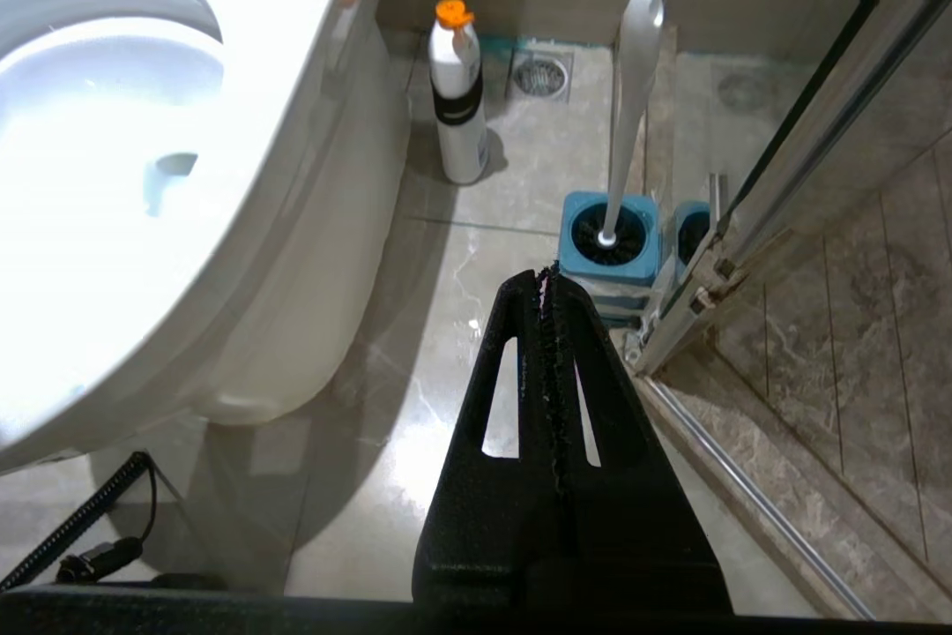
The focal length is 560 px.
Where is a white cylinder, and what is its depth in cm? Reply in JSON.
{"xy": [456, 49], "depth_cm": 61.9}
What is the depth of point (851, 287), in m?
0.724
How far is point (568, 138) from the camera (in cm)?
85.3
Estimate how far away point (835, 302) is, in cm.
71.5
